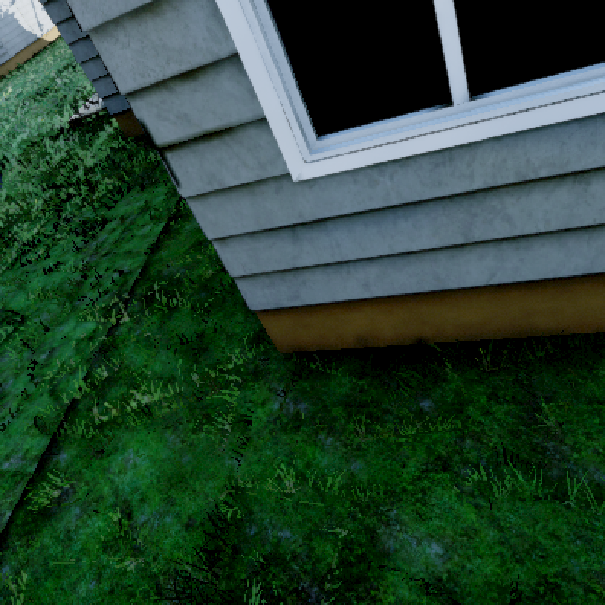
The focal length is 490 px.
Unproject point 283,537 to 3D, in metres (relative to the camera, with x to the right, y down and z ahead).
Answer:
(-0.10, 0.97, 2.24)

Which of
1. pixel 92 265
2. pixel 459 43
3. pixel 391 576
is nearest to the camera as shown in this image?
pixel 459 43

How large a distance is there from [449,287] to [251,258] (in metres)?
0.88

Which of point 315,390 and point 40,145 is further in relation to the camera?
point 40,145

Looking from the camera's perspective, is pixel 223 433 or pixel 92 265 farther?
pixel 92 265

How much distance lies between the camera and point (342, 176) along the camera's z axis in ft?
6.11

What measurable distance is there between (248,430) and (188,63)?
1831 mm

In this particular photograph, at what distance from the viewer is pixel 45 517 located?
2.69 m

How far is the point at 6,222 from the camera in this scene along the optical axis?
582 centimetres

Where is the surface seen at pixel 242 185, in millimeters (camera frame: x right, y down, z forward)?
(-253, -486, 1957)

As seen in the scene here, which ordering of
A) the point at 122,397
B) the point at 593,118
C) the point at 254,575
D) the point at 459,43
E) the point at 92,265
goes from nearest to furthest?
the point at 459,43
the point at 593,118
the point at 254,575
the point at 122,397
the point at 92,265

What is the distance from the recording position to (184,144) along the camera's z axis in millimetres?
1837

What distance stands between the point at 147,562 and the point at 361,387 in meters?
1.28

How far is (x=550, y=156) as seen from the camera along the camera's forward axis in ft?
5.57

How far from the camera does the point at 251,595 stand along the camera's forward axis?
213 cm

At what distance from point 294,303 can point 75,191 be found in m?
4.66

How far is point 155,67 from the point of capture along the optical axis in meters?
1.59

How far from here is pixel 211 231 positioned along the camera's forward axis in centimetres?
216

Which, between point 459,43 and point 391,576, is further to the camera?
point 391,576

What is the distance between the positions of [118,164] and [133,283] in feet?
9.17

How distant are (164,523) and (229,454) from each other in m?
0.43

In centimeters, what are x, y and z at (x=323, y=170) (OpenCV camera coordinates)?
(7, -51, 184)

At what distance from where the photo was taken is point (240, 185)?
1958 millimetres
